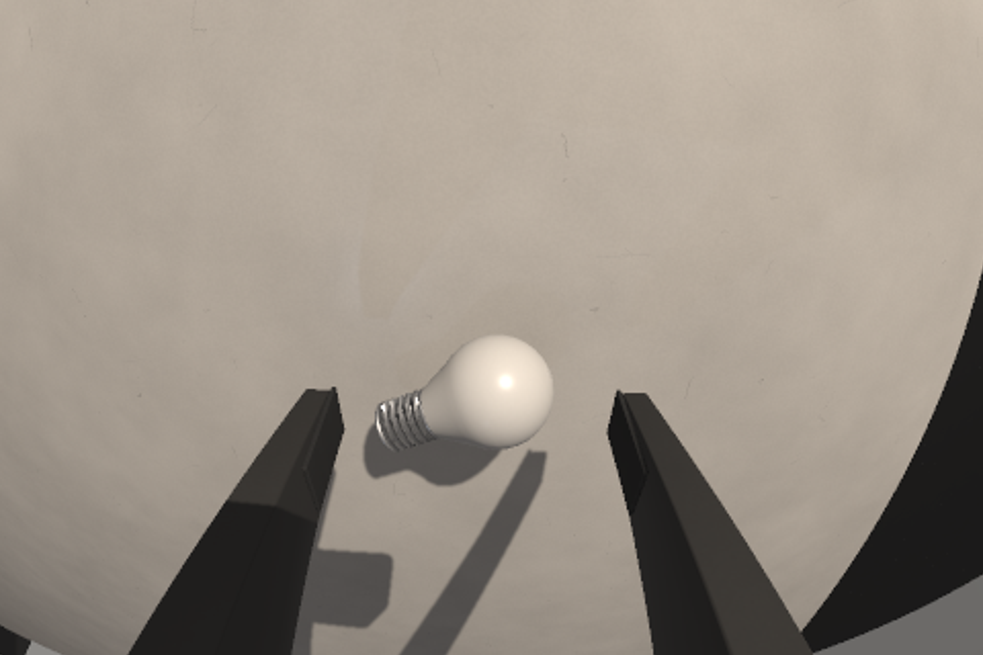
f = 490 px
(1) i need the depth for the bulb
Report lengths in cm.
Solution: Somewhere near 10.6 centimeters.
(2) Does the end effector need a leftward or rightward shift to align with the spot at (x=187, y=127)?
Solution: Easy: left.
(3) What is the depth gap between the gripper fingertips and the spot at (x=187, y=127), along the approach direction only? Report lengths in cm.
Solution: Estimated 2.6 centimeters.
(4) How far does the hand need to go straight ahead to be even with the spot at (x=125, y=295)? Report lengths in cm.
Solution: The spot at (x=125, y=295) is 2.8 centimeters ahead.
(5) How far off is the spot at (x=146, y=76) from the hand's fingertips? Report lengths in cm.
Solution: That's about 11.3 centimeters.
